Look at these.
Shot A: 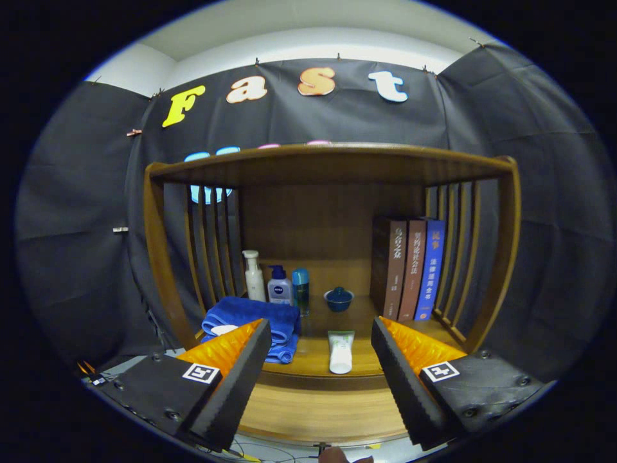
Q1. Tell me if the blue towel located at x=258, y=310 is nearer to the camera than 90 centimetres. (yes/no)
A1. yes

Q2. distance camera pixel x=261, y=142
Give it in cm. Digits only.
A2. 89.1

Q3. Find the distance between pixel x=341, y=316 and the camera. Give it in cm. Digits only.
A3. 46.7

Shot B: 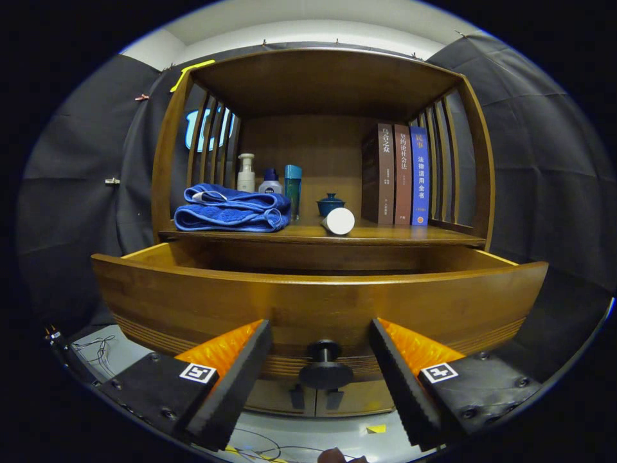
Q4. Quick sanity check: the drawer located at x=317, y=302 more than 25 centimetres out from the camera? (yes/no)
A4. no

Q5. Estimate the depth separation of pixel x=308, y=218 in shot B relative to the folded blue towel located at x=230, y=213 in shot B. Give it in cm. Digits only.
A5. 20.7

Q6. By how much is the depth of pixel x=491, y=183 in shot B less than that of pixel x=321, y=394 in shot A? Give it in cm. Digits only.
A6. 3.6

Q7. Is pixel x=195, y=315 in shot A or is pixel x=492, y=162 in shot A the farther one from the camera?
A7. pixel x=195, y=315 in shot A

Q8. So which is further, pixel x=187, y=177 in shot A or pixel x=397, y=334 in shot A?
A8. pixel x=187, y=177 in shot A

